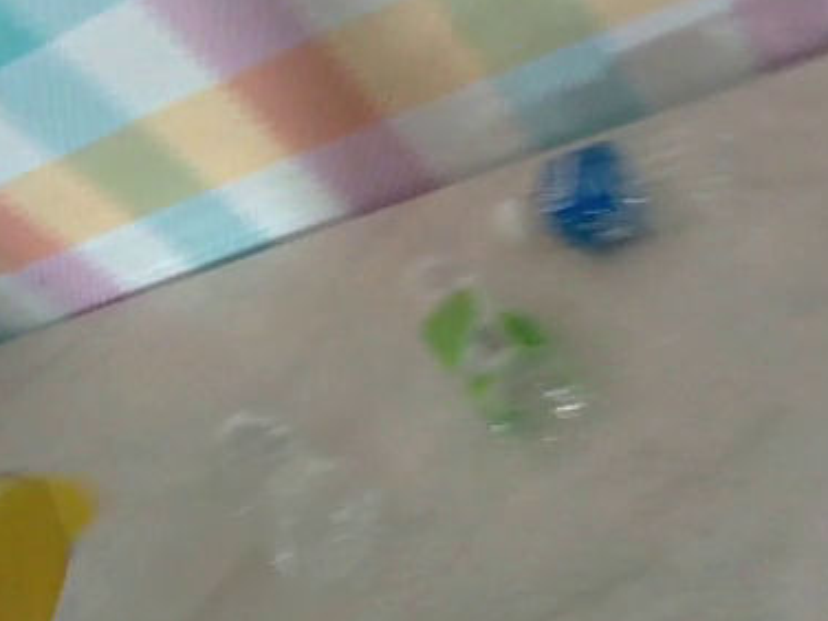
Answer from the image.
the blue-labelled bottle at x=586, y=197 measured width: 2.8 inches
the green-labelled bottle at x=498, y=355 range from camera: 19.5 inches
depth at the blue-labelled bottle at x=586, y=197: 21.1 inches
